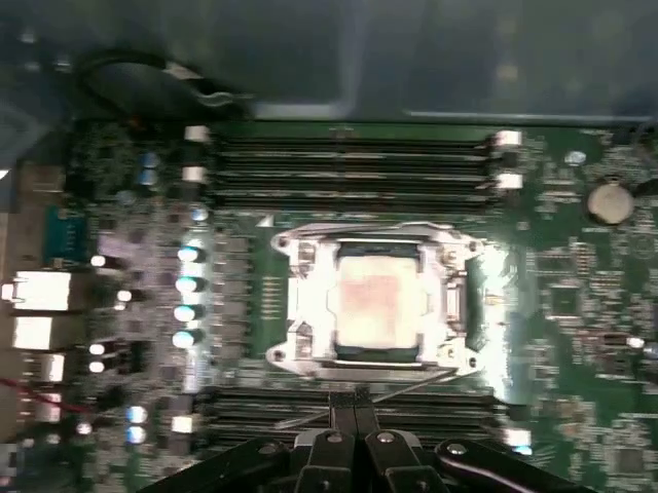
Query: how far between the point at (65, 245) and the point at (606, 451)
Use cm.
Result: Straight line: 27.9 centimeters.
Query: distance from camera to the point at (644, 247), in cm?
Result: Its depth is about 20.0 centimeters.
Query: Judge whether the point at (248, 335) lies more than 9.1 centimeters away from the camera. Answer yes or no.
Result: Yes
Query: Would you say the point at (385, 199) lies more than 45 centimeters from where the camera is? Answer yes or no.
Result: No
